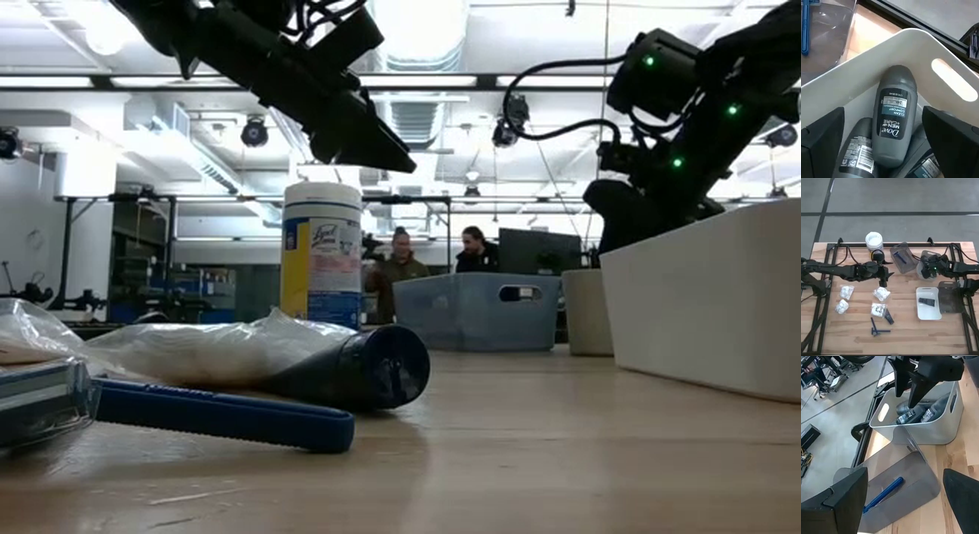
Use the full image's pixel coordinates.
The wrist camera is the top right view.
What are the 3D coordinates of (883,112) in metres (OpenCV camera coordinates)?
(-0.007, 0.023, 0.162)

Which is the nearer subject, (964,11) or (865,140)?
(865,140)

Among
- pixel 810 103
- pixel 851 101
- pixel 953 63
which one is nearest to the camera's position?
pixel 810 103

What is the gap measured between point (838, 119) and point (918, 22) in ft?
0.794

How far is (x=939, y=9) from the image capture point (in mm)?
1584

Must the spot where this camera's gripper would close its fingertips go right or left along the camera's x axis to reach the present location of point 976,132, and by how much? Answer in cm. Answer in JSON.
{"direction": "right", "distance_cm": 3.9}

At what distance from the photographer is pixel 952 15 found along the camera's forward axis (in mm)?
1585

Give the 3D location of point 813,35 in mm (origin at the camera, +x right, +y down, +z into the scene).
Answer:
(-116, -82, 233)

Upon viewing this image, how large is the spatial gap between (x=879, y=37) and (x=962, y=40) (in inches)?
5.76

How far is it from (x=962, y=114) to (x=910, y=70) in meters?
0.077

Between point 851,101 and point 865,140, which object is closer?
point 865,140

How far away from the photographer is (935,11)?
1.558 m

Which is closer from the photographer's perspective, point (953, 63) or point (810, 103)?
point (810, 103)

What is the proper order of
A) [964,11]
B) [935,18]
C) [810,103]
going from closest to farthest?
[810,103]
[935,18]
[964,11]

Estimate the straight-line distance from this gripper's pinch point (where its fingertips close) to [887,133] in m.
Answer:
0.050

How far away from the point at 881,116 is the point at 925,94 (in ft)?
0.247

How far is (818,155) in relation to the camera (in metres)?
0.062

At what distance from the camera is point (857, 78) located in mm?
167

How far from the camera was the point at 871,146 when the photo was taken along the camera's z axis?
15.7 centimetres

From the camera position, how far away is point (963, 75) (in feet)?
0.551

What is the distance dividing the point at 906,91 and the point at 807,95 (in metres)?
0.098

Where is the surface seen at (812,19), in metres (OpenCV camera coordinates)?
(-0.125, -0.111, 0.244)

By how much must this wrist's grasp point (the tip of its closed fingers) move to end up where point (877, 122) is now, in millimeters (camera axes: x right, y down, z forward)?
(-10, 15, 49)

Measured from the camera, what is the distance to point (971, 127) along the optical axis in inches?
3.09

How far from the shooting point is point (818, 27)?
241 mm

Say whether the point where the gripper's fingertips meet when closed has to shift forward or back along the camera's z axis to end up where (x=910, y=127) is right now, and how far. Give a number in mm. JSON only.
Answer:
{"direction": "forward", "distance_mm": 51}

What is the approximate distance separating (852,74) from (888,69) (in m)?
0.056
